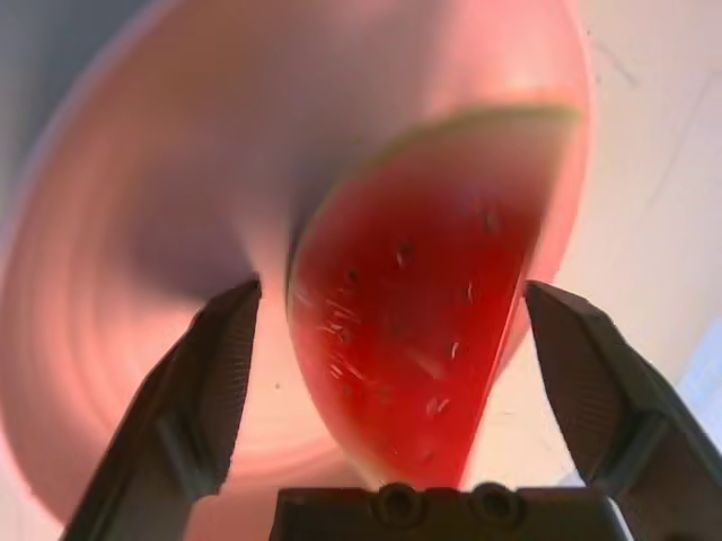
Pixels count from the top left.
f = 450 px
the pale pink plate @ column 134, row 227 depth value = 3.9 in
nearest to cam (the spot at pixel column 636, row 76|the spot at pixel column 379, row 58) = the spot at pixel column 379, row 58
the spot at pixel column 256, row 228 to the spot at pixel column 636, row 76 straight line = 6.8 in
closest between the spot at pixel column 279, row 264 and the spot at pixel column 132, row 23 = the spot at pixel column 132, row 23
